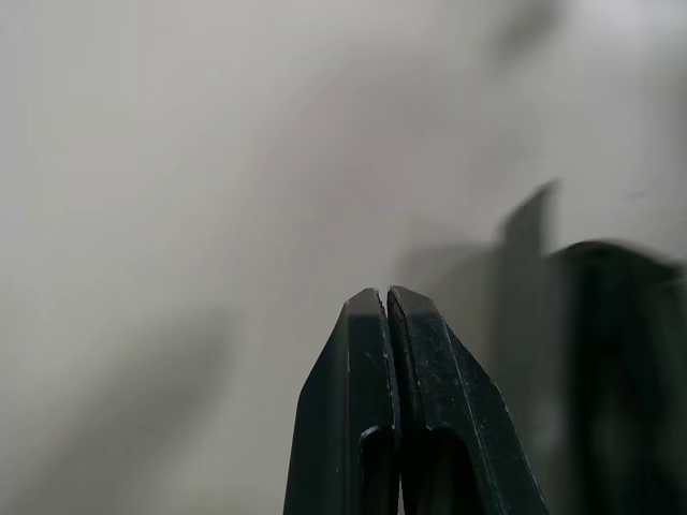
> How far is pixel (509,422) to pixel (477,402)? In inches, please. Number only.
0.2
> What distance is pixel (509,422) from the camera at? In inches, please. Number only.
2.4
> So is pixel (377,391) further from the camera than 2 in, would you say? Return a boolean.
True
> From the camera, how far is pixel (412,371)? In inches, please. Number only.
2.6
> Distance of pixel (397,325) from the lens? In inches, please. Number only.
3.0
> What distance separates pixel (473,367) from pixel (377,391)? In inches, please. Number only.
0.7
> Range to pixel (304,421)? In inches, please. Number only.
2.4
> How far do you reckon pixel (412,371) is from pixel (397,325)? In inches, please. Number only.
0.5
